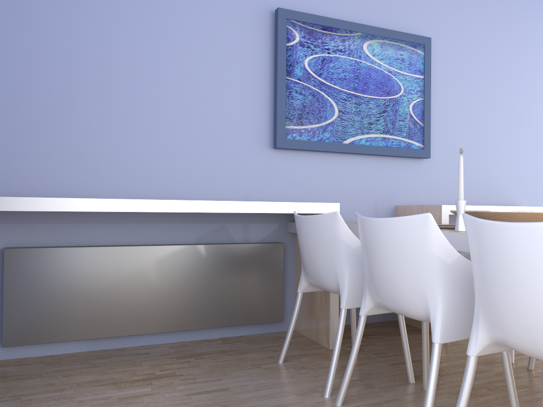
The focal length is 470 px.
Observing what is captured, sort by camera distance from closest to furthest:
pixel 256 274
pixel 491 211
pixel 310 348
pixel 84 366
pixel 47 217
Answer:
pixel 491 211 → pixel 84 366 → pixel 47 217 → pixel 310 348 → pixel 256 274

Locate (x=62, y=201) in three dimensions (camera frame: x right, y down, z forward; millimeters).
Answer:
(-954, -8, 2145)

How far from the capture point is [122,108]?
269 cm

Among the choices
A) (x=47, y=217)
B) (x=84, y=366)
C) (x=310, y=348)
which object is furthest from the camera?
(x=310, y=348)

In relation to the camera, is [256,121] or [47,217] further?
[256,121]

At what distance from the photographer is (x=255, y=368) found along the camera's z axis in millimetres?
2356

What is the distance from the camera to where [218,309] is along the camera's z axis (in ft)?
9.27

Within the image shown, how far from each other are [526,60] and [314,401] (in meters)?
3.52

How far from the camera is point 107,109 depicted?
8.74 feet

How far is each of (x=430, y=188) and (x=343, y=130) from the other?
90 cm

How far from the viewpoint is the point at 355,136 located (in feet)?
10.6

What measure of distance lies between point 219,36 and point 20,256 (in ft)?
5.61

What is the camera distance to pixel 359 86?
3255mm

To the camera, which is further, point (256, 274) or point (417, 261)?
point (256, 274)

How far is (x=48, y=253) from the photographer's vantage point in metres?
2.46

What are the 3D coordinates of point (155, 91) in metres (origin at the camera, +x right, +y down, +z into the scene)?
(-0.68, -0.66, 2.77)

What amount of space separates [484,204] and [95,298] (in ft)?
9.83

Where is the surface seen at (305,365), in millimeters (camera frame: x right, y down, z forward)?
(175, 831, 2403)

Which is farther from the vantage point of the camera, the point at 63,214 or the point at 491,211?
the point at 63,214

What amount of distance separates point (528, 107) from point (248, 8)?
8.47 ft

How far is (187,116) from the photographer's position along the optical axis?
285 cm

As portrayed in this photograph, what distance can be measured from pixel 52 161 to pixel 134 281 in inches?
31.1

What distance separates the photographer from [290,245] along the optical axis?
3110mm
